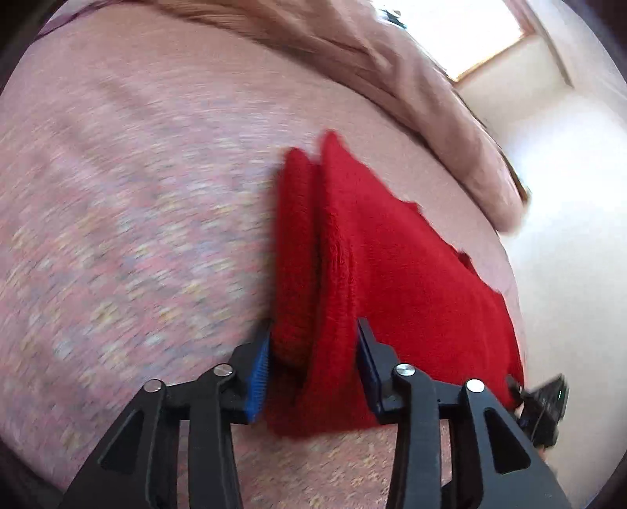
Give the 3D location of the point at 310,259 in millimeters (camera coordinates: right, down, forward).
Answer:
(-2, -2, 133)

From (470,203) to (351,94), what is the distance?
45.9 centimetres

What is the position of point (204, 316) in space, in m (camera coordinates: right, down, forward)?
(-0.057, 0.028, 0.115)

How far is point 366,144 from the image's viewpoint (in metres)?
0.32

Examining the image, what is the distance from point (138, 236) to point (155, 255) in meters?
0.02

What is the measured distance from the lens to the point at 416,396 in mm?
63

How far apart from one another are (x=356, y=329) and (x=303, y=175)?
114mm

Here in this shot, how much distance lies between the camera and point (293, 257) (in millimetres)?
133

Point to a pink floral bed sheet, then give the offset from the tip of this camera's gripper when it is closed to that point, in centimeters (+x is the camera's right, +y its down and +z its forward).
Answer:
(137, 203), offset (-10.4, -7.0, -1.9)

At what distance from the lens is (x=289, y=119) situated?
0.783 feet

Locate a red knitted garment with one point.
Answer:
(376,266)

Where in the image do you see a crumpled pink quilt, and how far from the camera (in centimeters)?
(391, 66), 31.7 centimeters

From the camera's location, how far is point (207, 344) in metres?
0.11

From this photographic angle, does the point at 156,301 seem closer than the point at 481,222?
Yes

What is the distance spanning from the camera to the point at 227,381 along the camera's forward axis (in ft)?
0.23

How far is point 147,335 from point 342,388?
0.10 metres

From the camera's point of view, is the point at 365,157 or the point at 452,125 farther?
the point at 452,125

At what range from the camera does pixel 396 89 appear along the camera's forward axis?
351 millimetres

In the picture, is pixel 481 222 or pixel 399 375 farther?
pixel 481 222

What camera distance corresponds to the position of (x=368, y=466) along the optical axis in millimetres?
125
